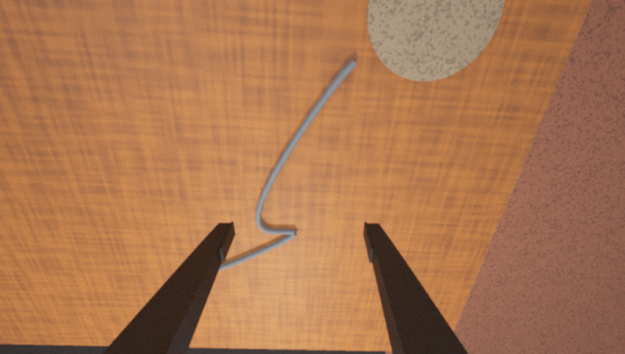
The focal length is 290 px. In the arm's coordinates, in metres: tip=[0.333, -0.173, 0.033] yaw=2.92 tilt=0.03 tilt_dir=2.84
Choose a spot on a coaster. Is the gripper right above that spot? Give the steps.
Coaster: at (430, 35)
Spot straight below the gripper: (301, 156)
Offset right in the image ≈ 0.094 m
Offset up in the image ≈ 0.095 m
Image right, in the arm's axes = (cos(yaw), sin(yaw)) = (cos(2.92), sin(2.92)) = (-0.976, 0.220)
Image up, in the arm's axes = (-sin(yaw), cos(yaw)) = (-0.220, -0.976)
Move = offset right · image right + offset up · image up = 0.094 · (-0.976, 0.220) + 0.095 · (-0.220, -0.976) = (-0.113, -0.072) m
Target = tip + move = (0.333, -0.173) + (-0.113, -0.072) = (0.220, -0.245) m
Length of the move = √((-0.113)² + (-0.072)²) = 0.134 m
Lined up (within 0.02 m)? 0.134 ≥ 0.02, so no
